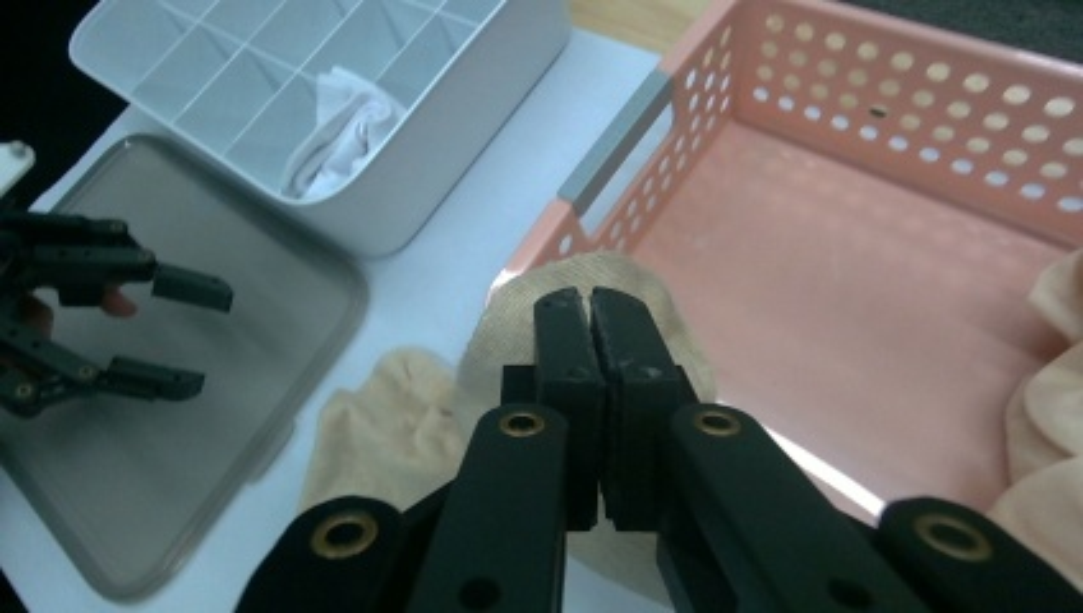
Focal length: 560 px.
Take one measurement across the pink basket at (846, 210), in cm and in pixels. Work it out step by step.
True size ≈ 21.3 cm
Edges: (646, 82), (1037, 318)
Size in pixels = √((1037 − 646)² + (318 − 82)²) = 457 px
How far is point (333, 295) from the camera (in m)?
0.356
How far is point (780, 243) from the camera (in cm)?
29.7
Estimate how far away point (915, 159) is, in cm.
28.0
